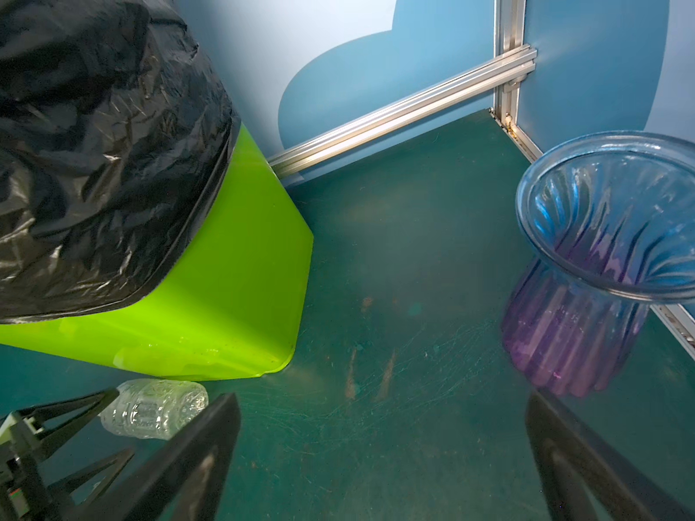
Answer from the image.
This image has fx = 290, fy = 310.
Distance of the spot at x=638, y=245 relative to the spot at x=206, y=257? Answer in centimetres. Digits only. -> 33.4
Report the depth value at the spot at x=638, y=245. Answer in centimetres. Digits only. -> 17.1
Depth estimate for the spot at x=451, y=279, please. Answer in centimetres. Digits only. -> 38.2
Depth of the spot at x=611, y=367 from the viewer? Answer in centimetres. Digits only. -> 21.7
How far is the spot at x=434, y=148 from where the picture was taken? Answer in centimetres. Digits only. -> 51.6
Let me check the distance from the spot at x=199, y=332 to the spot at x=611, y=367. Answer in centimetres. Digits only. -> 35.1
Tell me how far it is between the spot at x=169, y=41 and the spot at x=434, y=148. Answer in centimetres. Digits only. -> 40.9
